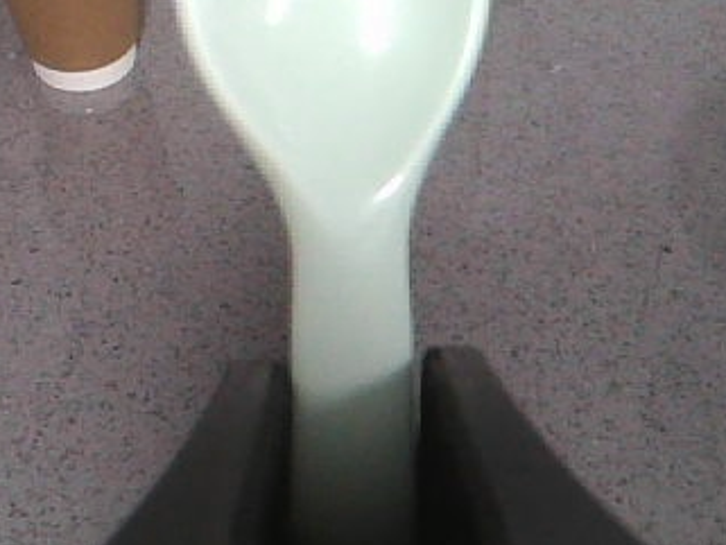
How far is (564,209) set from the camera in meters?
0.57

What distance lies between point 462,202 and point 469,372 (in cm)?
45.7

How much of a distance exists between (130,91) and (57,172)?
2.65 inches

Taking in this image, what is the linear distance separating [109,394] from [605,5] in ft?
1.24

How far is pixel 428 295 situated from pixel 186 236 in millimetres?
123

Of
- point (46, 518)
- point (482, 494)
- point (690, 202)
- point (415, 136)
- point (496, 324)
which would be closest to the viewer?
point (482, 494)

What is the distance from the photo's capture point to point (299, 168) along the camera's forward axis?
13.3cm

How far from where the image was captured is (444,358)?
11.9 cm

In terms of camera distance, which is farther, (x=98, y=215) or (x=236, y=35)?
(x=98, y=215)

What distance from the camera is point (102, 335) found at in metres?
0.51

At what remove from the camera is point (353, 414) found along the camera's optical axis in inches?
4.71

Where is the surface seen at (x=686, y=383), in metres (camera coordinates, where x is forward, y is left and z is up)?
(0.508, -0.144, -0.049)

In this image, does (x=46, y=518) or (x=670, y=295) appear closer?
(x=46, y=518)

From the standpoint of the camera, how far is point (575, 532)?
8.6 centimetres

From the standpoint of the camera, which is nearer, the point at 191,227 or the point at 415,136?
the point at 415,136

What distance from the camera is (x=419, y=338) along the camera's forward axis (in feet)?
1.67

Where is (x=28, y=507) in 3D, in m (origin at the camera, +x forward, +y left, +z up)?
(0.462, 0.134, -0.094)

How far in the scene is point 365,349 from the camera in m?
0.12

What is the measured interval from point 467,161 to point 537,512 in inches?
19.89

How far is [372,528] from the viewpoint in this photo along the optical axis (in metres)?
0.12

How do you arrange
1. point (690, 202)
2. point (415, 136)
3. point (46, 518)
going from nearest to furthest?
point (415, 136), point (46, 518), point (690, 202)

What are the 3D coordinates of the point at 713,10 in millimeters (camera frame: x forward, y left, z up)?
(669, -213, 159)
